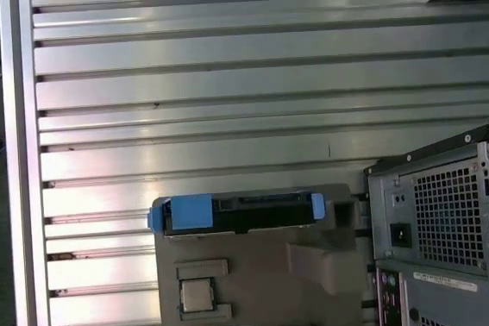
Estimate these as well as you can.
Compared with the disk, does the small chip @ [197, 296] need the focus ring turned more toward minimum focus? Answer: no
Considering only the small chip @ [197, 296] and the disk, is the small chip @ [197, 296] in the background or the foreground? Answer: the background
